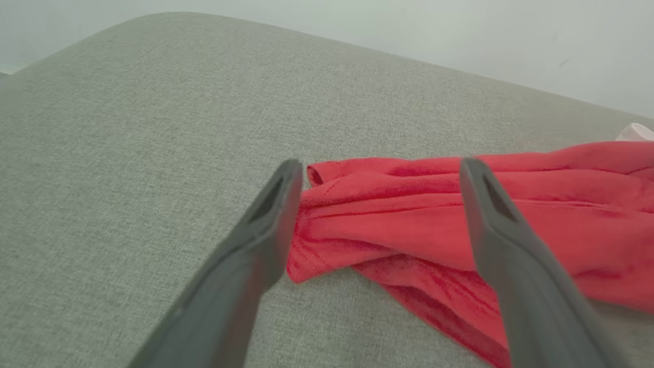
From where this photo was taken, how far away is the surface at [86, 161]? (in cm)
That's 25.2 centimeters.
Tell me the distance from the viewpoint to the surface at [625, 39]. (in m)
It's roughly 0.526 meters from the lens.
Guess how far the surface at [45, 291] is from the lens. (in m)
0.194 meters.
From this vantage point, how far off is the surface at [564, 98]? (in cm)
Estimated at 41.5 centimeters.
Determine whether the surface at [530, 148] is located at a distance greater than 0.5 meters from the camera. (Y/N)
N
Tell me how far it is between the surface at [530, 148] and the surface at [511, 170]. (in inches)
Looks like 3.8 inches.
